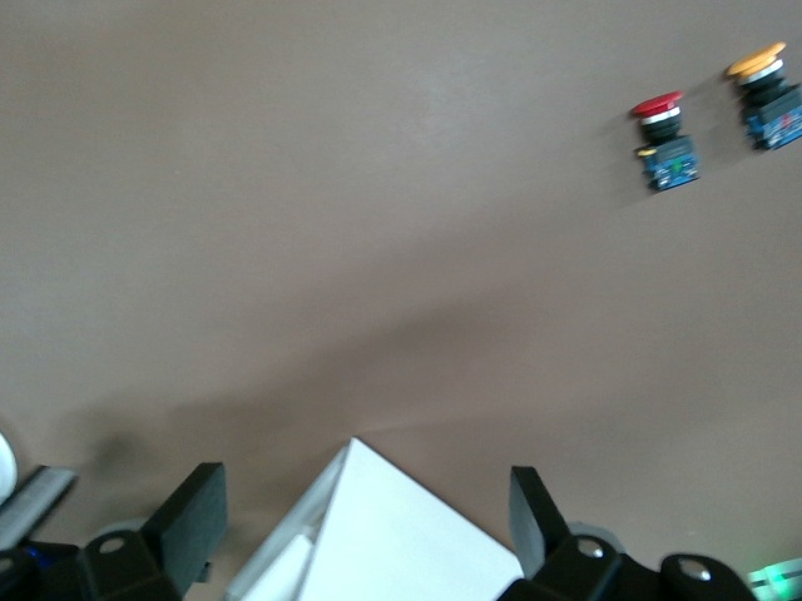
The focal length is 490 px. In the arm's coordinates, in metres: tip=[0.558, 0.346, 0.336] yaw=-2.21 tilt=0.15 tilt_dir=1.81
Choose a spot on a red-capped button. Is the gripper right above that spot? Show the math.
Red-capped button: at (664, 103)
Going straight down, the gripper lands at: (421, 285)
Gap right in the image ≈ 0.210 m
Gap up in the image ≈ 0.166 m
Image right, in the arm's axes = (cos(yaw), sin(yaw)) = (cos(-2.21), sin(-2.21)) = (-0.597, -0.803)
Image up, in the arm's axes = (-sin(yaw), cos(yaw)) = (0.803, -0.597)
Move = gap right × image right + gap up × image up = 0.210 × (-0.597, -0.803) + 0.166 × (0.803, -0.597) = (0.008, -0.268) m
Target = tip + move = (0.558, 0.346) + (0.008, -0.268) = (0.566, 0.078) m
Length of the move = √(0.008² + (-0.268)²) = 0.268 m
Lined up (within 0.02 m)? 0.268 ≥ 0.02, so no
